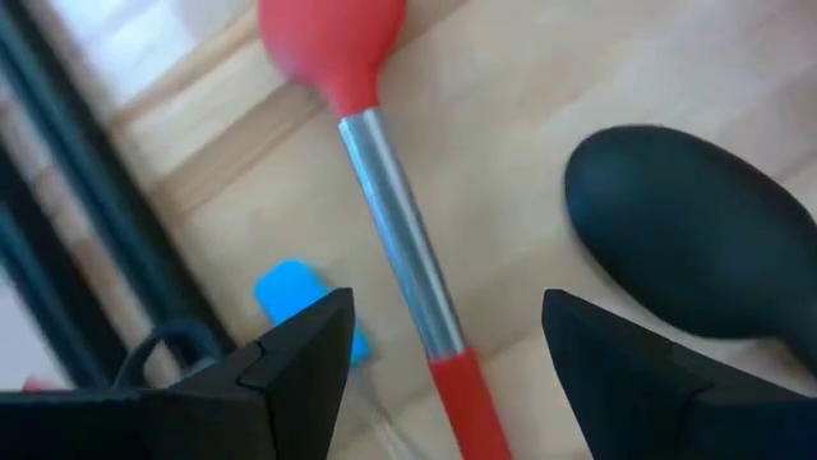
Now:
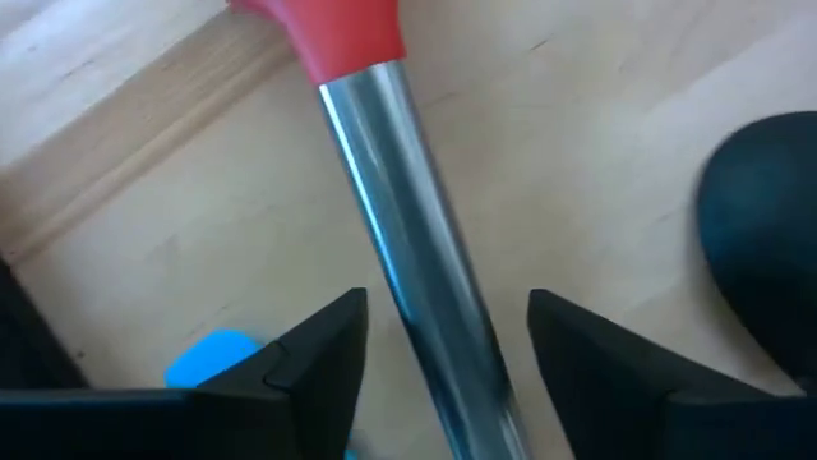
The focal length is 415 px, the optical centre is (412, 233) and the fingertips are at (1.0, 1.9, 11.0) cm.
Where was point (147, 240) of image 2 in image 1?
[246, 211]
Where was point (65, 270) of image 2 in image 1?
[197, 230]
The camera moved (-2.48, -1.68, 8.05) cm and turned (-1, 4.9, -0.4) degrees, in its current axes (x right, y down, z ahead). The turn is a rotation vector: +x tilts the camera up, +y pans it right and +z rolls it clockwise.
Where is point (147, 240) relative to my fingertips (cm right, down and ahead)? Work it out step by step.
Match in image 1: (246, 211)
Lens distortion: small
With the camera's turn undone = (246, 211) rotated by (1, -4.9, 0.4) degrees = (203, 201)
Shift in x = 203 − 147 = 56 px
Pixels from centre = 203 − 412 = -209 px
Depth = (focal length × move right − pixels from centre × move ahead) ÷ shift = (415 × (-2.48) − (-209) × 8.05) ÷ 56 = (-1029.2 − (-1682.45)) ÷ 56 = 653.25 ÷ 56 = 11.7 cm
Right of the camera = (x − centre x) × depth ÷ focal length = (147 − 412) × 11.7 ÷ 415 = -7.5 cm
Down from the camera = (y − centre y) × depth ÷ focal length = (240 − 233) × 11.7 ÷ 415 = 0.2 cm
From the fingertips = (right, down, depth) − fingertips = (-7.5, 0.2, 11.7) − (1.0, 1.9, 11.0) = (-8.5, -1.7, 0.7) cm
Between the fingers? no
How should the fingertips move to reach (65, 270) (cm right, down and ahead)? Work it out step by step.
Match in image 1: (197, 230)
Lens distortion: small
With the camera's turn undone = (197, 230) rotated by (1, -4.9, 0.4) degrees = (150, 221)
Shift in x = 150 − 65 = 85 px
Pixels from centre = 150 − 412 = -262 px
Depth = (focal length × move right − pixels from centre × move ahead) ÷ shift = (415 × (-2.48) − (-262) × 8.05) ÷ 85 = (-1029.2 − (-2109.1)) ÷ 85 = 1079.9 ÷ 85 = 12.7 cm
Right of the camera ≈ -10.8 cm
Down from the camera ≈ 1.1 cm
From the fingertips = (right, down, depth) − fingertips = (-10.8, 1.1, 12.7) − (1.0, 1.9, 11.0) = (-11.8, -0.8, 1.7) cm
Between the fingers? no
